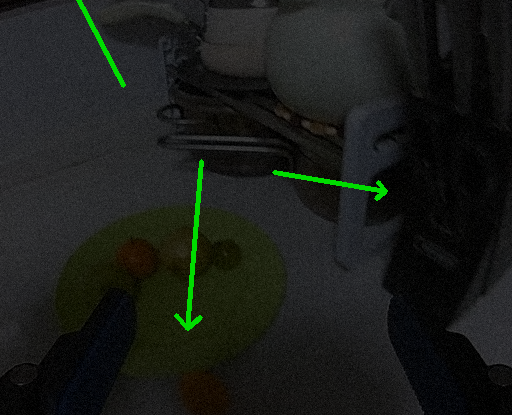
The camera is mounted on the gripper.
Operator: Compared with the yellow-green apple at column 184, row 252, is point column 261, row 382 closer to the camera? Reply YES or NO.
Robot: YES
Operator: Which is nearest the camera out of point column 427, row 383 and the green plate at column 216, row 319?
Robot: point column 427, row 383
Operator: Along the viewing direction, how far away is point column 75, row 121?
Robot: 57.9 centimetres
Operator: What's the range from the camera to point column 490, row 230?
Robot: 26.5 centimetres
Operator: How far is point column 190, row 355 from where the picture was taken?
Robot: 30.7 centimetres
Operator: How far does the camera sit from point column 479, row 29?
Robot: 18.7 centimetres
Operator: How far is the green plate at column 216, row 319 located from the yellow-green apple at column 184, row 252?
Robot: 6.9 centimetres
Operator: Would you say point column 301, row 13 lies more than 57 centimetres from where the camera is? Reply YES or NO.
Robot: NO
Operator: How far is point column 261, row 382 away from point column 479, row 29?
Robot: 29.0 centimetres
